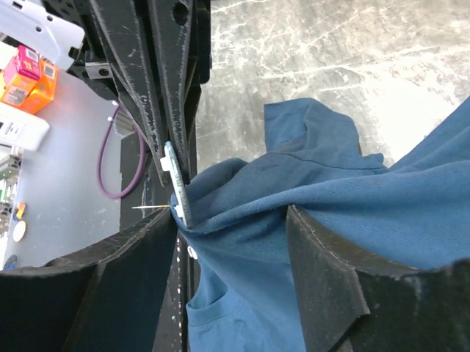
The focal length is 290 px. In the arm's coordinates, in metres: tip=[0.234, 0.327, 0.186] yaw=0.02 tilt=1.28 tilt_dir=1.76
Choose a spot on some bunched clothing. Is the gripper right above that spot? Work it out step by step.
Bunched clothing: at (249, 212)
Going straight down, the gripper lands at: (230, 210)
Gap right in the image ≈ 0.010 m
Gap up in the image ≈ -0.002 m
Image right, in the arm's axes = (cos(yaw), sin(yaw)) = (cos(0.02), sin(0.02)) = (1.000, 0.020)
Image up, in the arm's axes = (-sin(yaw), cos(yaw)) = (-0.020, 1.000)
Move = gap right × image right + gap up × image up = 0.010 × (1.000, 0.020) + (-0.002) × (-0.020, 1.000) = (0.010, -0.002) m
Goal = tip + move = (0.234, 0.327) + (0.010, -0.002) = (0.244, 0.325) m
Length of the move = √(0.010² + (-0.002)²) = 0.010 m
Lined up (within 0.02 m)? 0.010 < 0.02, so yes
